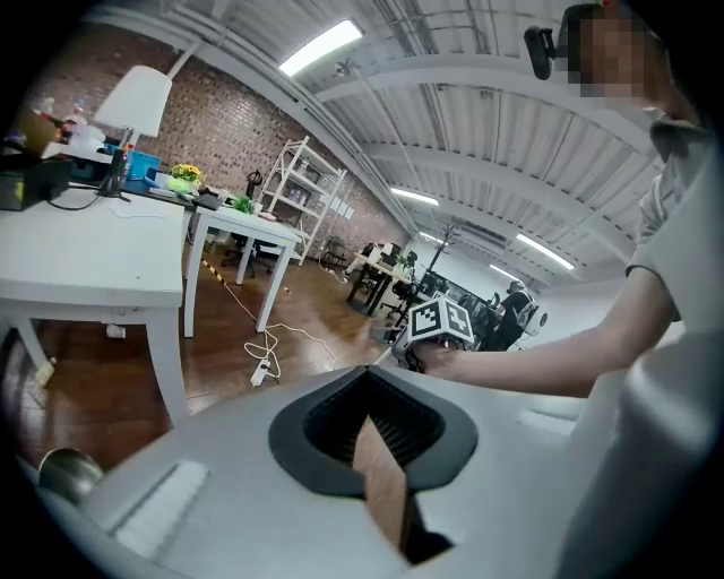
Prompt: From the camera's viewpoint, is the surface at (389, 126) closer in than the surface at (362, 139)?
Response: Yes.

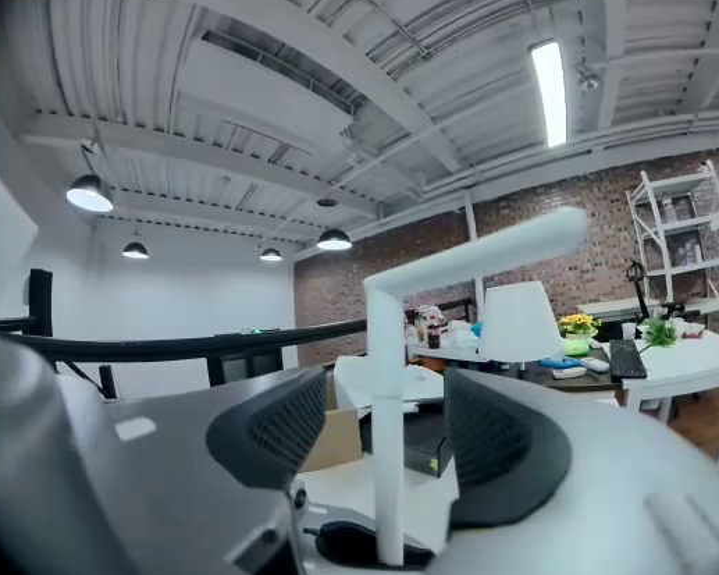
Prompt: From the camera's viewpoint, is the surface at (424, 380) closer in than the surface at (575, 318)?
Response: Yes.

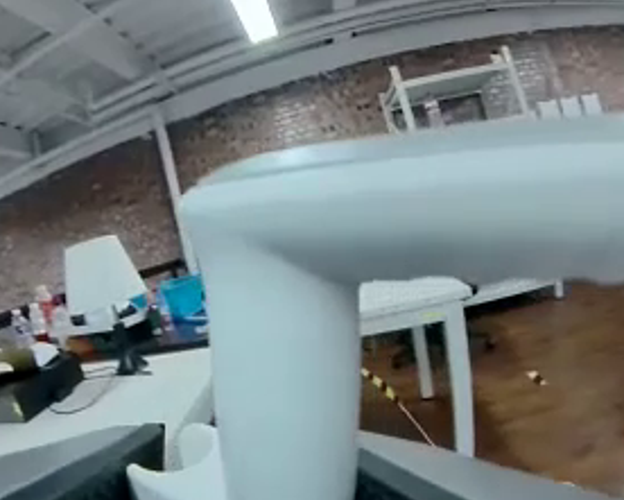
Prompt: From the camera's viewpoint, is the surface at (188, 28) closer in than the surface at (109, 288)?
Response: No.

